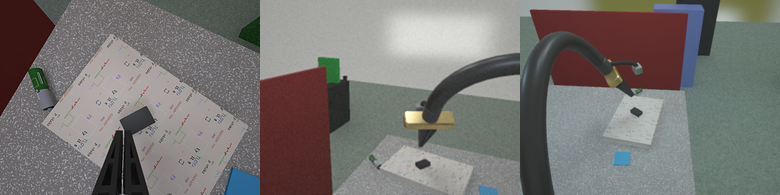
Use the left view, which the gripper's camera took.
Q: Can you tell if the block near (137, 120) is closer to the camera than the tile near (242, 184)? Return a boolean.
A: true
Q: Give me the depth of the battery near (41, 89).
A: approx. 6.8 inches
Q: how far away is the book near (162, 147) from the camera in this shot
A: approx. 6.4 inches
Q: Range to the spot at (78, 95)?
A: approx. 6.7 inches
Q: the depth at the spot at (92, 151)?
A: approx. 6.4 inches
